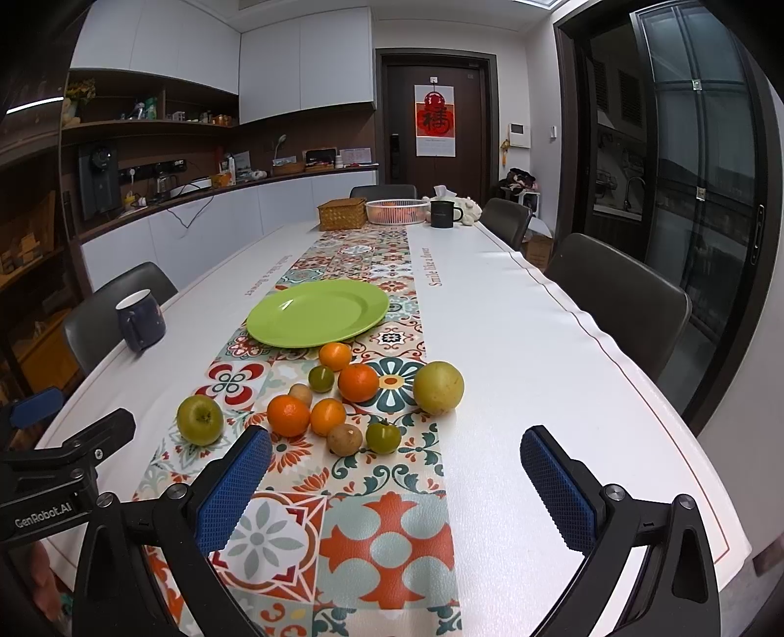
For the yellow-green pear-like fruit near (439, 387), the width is 47 millimeters.
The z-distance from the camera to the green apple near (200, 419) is 229 millimeters.
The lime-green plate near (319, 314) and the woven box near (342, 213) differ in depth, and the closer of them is the lime-green plate.
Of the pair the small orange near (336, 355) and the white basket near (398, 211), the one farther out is the white basket.
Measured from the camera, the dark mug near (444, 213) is 1011 millimeters away.
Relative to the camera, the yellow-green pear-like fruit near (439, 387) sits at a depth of 260 millimeters.
